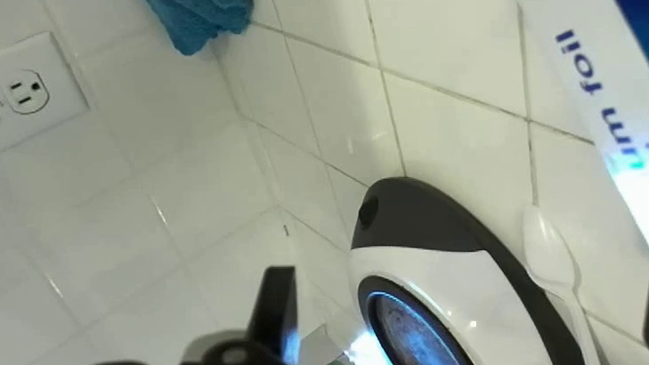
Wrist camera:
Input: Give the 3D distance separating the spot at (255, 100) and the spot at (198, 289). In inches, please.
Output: 9.0 inches
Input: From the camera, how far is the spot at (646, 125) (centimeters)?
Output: 18.9 centimeters
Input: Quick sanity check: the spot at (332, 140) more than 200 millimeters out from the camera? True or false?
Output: true
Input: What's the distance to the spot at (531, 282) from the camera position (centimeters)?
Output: 37.8 centimeters
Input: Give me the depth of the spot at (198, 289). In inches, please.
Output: 27.8 inches
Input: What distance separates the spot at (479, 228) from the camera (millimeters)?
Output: 390 millimeters
